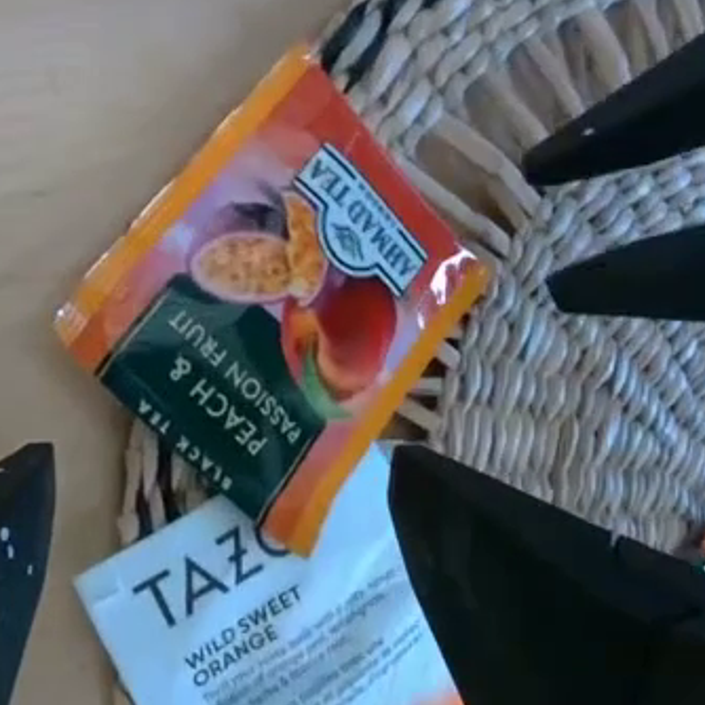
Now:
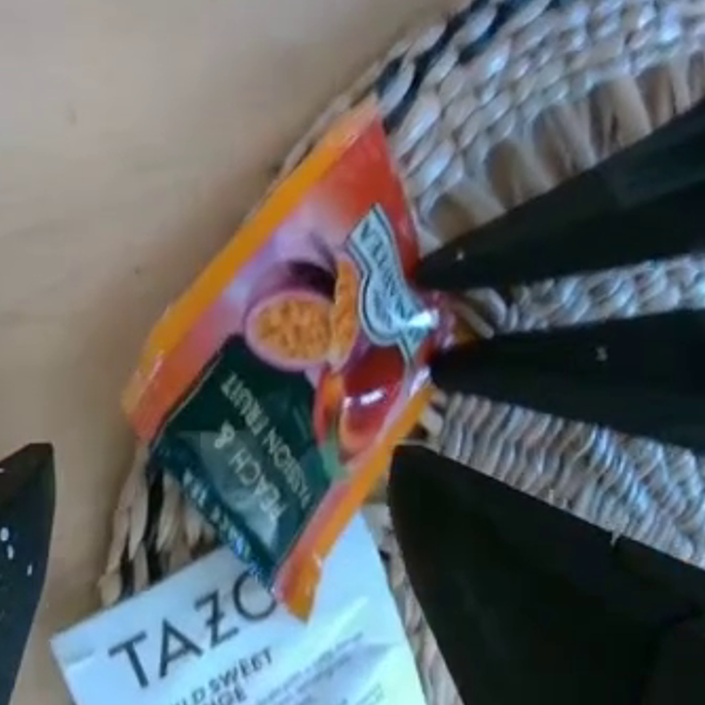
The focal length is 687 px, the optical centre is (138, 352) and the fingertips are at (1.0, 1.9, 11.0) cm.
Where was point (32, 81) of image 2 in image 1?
[12, 55]
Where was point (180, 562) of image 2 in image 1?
[196, 501]
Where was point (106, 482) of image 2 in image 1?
[115, 425]
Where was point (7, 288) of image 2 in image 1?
out of view
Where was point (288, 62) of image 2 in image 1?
[258, 20]
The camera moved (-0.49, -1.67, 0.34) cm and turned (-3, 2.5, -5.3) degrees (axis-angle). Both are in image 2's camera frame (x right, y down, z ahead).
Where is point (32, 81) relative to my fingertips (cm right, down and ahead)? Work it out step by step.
In image 1: (12, 55)
Lens distortion: small
Corrected for the turn = (12, 55) rotated by (3, -2.5, 5.3) degrees = (8, -4)
Disparity in y = -4 − 81 = -85 px
Pixels from centre = -4 − 352 = -356 px
Depth = (focal length × move down − pixels from centre × move ahead) ÷ disparity = (687 × (-1.67) − (-356) × 0.34) ÷ (-85) = (-1147.29 − (-121.04)) ÷ (-85) = -1026.25 ÷ (-85) = 12.1 cm
Right of the camera = (x − centre x) × depth ÷ focal length = (32 − 138) × 12.1 ÷ 687 = -1.9 cm
Down from the camera = (y − centre y) × depth ÷ focal length = (81 − 352) × 12.1 ÷ 687 = -4.8 cm
Offset = (right, down, depth) − fingertips = (-1.9, -4.8, 12.1) − (1.0, 1.9, 11.0) = (-2.9, -6.7, 1.1) cm
Between the fingers? no
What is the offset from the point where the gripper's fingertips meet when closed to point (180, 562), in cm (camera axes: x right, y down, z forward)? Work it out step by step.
In image 1: (196, 501)
Lens distortion: small
Corrected for the turn = (196, 501) rotated by (3, -2.5, 5.3) degrees = (153, 467)
Disparity in y = 467 − 562 = -95 px
Pixels from centre = 467 − 352 = 115 px
Depth = (focal length × move down − pixels from centre × move ahead) ÷ disparity = (687 × (-1.67) − 115 × 0.34) ÷ (-95) = (-1147.29 − 39.1) ÷ (-95) = -1186.39 ÷ (-95) = 12.5 cm
Right of the camera = (x − centre x) × depth ÷ focal length = (180 − 138) × 12.5 ÷ 687 = 0.8 cm
Down from the camera = (y − centre y) × depth ÷ focal length = (562 − 352) × 12.5 ÷ 687 = 3.8 cm
Offset = (right, down, depth) − fingertips = (0.8, 3.8, 12.5) − (1.0, 1.9, 11.0) = (-0.2, 1.9, 1.5) cm
Between the fingers? no
